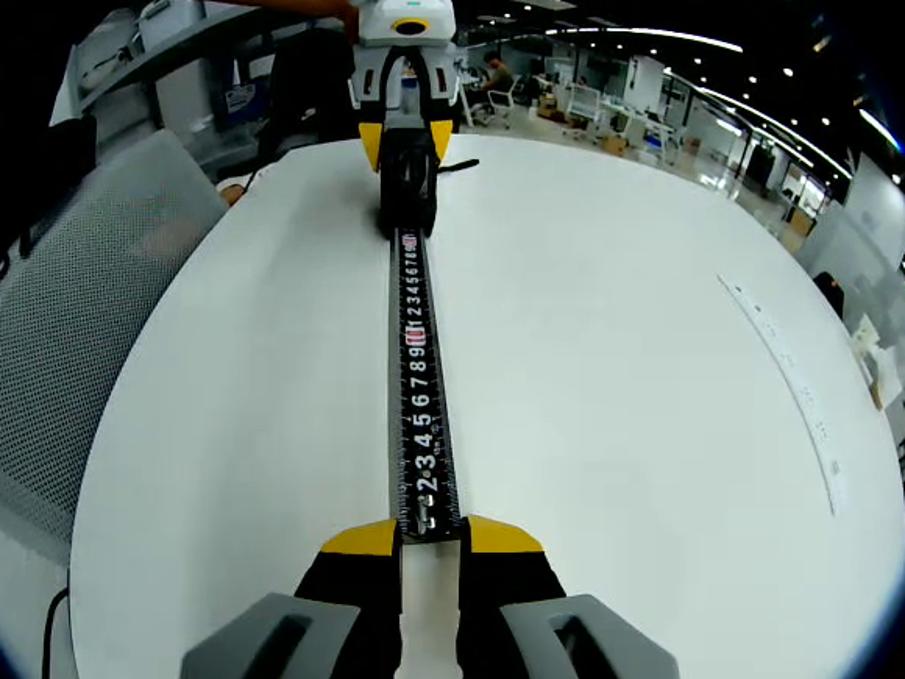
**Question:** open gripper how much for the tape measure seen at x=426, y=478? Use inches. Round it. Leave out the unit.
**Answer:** 1

